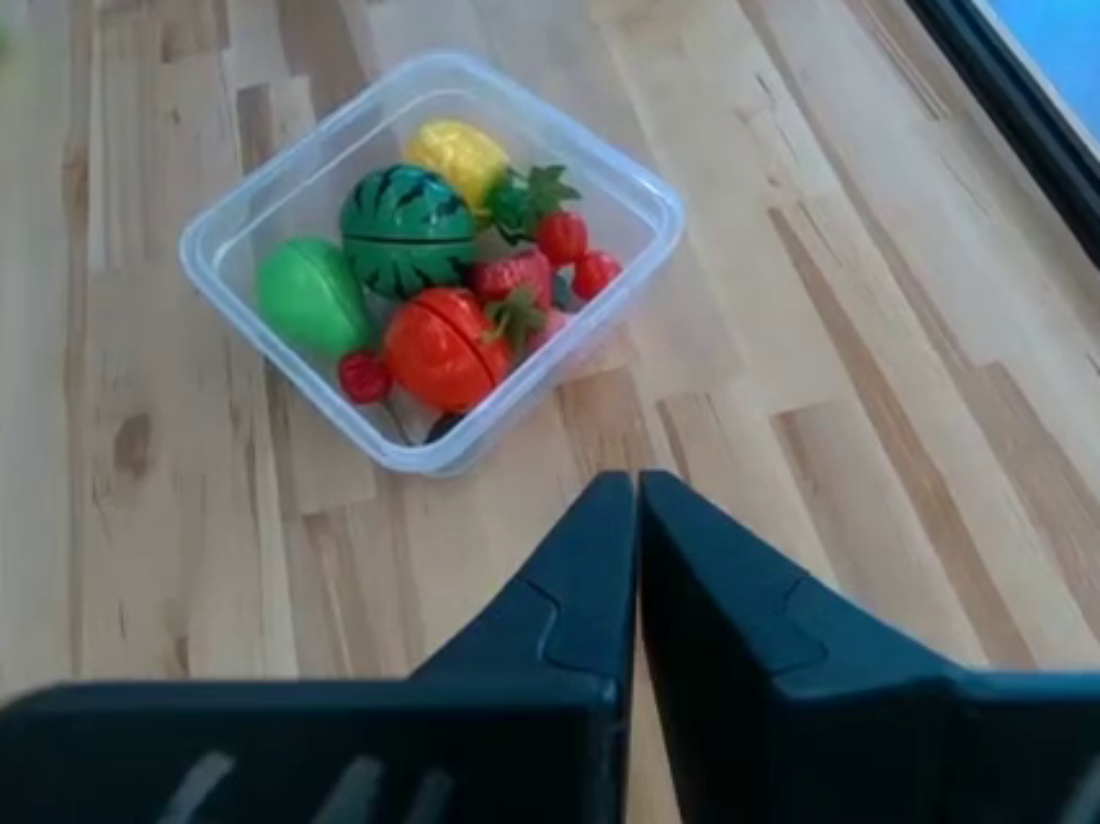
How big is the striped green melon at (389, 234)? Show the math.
Physical size: about 5.9 cm
Endpoints: (343, 248), (469, 212)
Size in pixels = sqrt((469 - 343)^2 + (248 - 212)^2) = 131 px
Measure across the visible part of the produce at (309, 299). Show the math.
Physical size: about 5.8 cm
Endpoints: (282, 244), (337, 355)
Size in pixels = sqrt((337 - 282)^2 + (355 - 244)^2) = 124 px
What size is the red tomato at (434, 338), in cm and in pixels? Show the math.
Physical size: about 5.3 cm
Endpoints: (401, 306), (489, 393)
Size in pixels = sqrt((489 - 401)^2 + (393 - 306)^2) = 124 px
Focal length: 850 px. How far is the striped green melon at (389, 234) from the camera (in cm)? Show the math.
Depth = focal length * physical size / size in pixels = 850 * 5.9 / 131 = 38.3 cm
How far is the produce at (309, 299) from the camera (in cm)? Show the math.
Depth = focal length * physical size / size in pixels = 850 * 5.8 / 124 = 39.8 cm
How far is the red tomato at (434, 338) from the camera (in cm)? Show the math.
Depth = focal length * physical size / size in pixels = 850 * 5.3 / 124 = 36.3 cm
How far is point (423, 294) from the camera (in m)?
0.366
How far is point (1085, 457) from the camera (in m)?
0.368
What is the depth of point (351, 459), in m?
0.383
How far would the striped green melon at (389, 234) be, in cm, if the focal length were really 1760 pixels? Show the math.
Depth = focal length * physical size / size in pixels = 1760 * 5.9 / 131 = 79.3 cm
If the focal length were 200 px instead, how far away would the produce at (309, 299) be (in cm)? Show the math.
Depth = focal length * physical size / size in pixels = 200 * 5.8 / 124 = 9.4 cm
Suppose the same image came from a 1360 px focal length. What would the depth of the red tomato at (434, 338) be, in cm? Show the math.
Depth = focal length * physical size / size in pixels = 1360 * 5.3 / 124 = 58.1 cm
